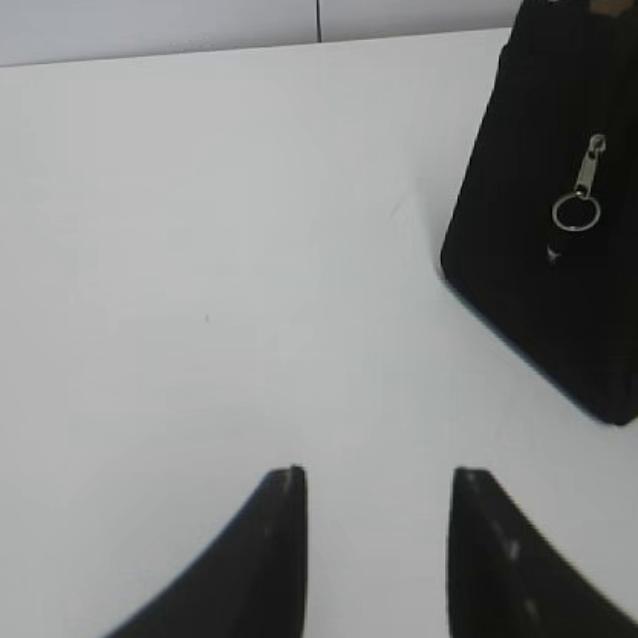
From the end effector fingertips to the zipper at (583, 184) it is 30.7 cm.
